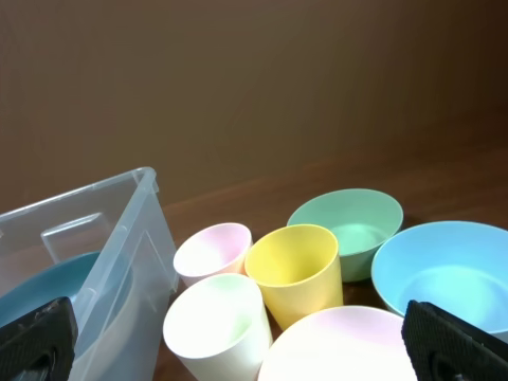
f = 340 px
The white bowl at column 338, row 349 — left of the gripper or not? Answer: no
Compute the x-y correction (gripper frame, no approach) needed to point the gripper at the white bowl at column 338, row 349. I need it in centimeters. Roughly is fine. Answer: 7cm right, then 14cm down
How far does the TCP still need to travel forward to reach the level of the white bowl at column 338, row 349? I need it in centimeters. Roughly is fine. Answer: 11cm
